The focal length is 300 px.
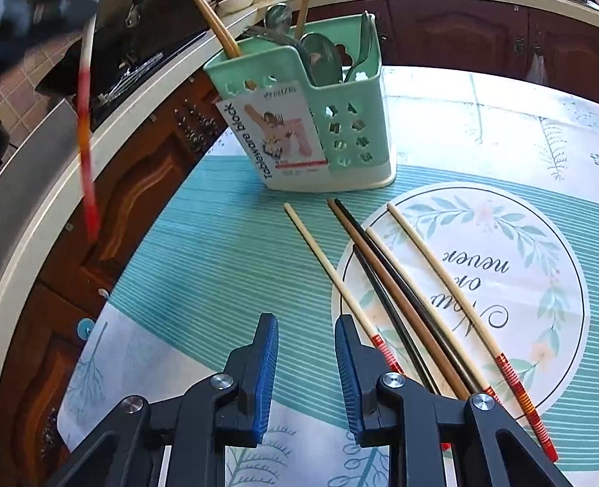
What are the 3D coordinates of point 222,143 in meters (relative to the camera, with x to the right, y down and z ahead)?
(-0.095, -0.123, 0.344)

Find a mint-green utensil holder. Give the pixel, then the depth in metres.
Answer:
(339, 113), 0.183 metres

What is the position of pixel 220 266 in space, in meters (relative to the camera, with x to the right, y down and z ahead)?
(-0.061, 0.018, 0.227)

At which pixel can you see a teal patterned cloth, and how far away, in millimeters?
(203,249), 244 millimeters

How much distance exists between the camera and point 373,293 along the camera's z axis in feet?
0.586

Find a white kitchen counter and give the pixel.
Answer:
[48, 205]

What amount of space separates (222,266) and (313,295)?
7.9 centimetres

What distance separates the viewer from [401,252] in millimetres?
189

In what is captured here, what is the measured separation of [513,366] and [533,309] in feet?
0.128

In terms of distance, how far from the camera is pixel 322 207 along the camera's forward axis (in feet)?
0.766

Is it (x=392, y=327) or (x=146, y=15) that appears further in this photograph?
(x=146, y=15)

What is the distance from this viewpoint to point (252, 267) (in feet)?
0.713

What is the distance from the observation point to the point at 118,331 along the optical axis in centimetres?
21.9

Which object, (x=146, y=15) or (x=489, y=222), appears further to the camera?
(x=146, y=15)

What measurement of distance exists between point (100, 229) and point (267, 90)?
1.149 ft

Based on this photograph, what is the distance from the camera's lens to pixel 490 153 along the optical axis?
0.217 metres

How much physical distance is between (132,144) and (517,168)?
507 millimetres

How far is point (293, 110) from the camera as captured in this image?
0.186 m

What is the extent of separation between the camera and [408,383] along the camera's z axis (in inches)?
2.54

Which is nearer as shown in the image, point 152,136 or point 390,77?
point 390,77
